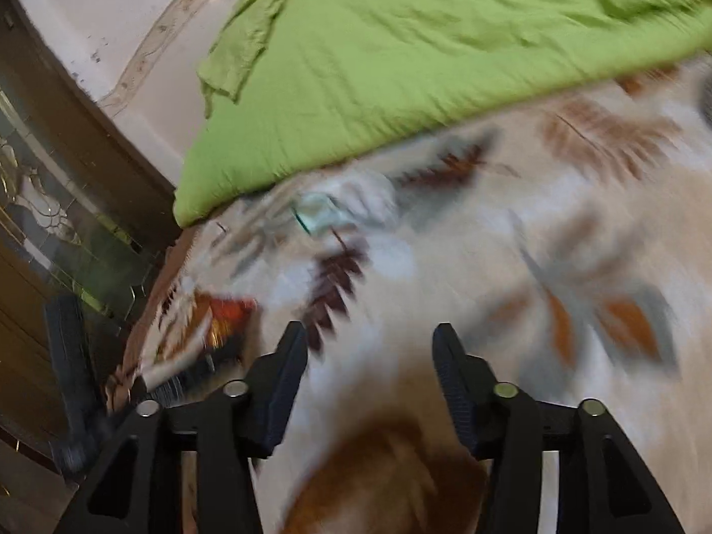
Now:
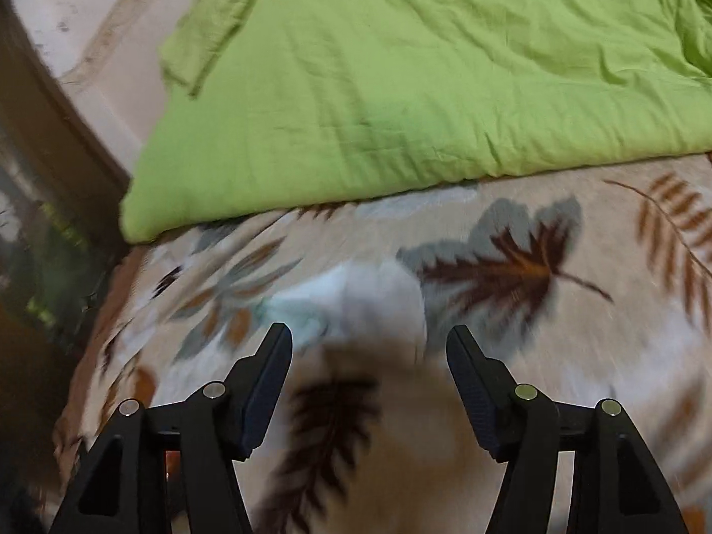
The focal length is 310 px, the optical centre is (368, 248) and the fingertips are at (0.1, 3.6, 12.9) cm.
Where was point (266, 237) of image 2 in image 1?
[297, 187]
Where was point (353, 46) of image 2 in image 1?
[343, 54]
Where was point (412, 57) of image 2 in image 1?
[384, 57]
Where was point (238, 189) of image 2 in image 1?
[274, 160]
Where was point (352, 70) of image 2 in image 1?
[344, 71]
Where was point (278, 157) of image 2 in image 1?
[302, 134]
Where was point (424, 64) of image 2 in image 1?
[391, 60]
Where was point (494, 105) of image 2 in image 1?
[438, 78]
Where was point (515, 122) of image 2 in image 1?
[452, 87]
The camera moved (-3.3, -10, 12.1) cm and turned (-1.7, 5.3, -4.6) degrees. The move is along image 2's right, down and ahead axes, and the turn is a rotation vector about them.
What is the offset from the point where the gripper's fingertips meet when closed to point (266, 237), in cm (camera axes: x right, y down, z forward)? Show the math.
In image 1: (297, 187)
Lens distortion: small
With the camera's turn undone = (297, 187) rotated by (1.7, -5.3, 4.6) degrees = (271, 169)
Parallax in y = 169 - 237 = -68 px
Pixels from centre = 169 - 248 = -79 px
Depth = (focal length * move down - pixels from centre * move ahead) / parallax = (310 * (-10) - (-79) * 12.1) / (-68) = (-3100 - (-955.9)) / (-68) = -2144.1 / (-68) = 31.5 cm
Right of the camera ≈ -10.8 cm
Down from the camera ≈ -1.2 cm
From the fingertips = (right, down, depth) - fingertips = (-10.8, -1.2, 31.5) - (0.1, 3.6, 12.9) = (-10.9, -4.8, 18.6) cm
Between the fingers? no
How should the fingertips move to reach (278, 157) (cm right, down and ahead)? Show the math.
In image 1: (302, 134)
Lens distortion: too large to triangulate
Depth by eye ≈ 29.7 cm
Right of the camera ≈ -9.2 cm
Down from the camera ≈ -9.3 cm
From the fingertips = (right, down, depth) - fingertips = (-9.2, -9.3, 29.7) - (0.1, 3.6, 12.9) = (-9.3, -12.9, 16.8) cm
Between the fingers? no
